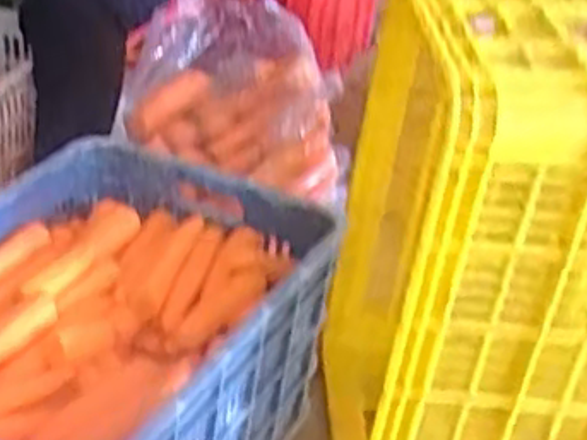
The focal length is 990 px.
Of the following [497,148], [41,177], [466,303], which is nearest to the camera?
[497,148]

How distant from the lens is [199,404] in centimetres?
90.0

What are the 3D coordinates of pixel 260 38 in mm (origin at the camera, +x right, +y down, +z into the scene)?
(-56, -285, 1613)

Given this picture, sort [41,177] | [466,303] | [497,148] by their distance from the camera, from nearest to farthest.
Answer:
[497,148]
[466,303]
[41,177]

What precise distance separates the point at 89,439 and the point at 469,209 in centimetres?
39.6

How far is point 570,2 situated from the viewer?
109.2cm

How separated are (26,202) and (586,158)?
62.2 centimetres

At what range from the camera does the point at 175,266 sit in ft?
3.83

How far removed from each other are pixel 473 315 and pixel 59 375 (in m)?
0.40

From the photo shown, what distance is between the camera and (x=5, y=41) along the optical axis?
1544mm

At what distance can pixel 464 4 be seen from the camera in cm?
106.0

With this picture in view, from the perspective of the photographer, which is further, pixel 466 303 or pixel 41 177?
pixel 41 177

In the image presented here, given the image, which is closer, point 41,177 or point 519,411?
point 519,411

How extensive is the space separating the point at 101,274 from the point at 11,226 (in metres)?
0.13

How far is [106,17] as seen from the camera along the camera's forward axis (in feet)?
4.93

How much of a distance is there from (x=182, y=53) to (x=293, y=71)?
20.5 cm

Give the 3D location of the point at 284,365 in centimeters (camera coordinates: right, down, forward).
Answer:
(-1.2, 16.2, 113.0)

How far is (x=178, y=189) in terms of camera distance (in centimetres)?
125.7

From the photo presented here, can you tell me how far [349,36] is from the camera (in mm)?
2327

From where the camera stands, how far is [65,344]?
1008mm

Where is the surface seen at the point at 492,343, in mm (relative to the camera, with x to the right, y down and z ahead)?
(174, 114, 982)

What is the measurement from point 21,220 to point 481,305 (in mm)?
540
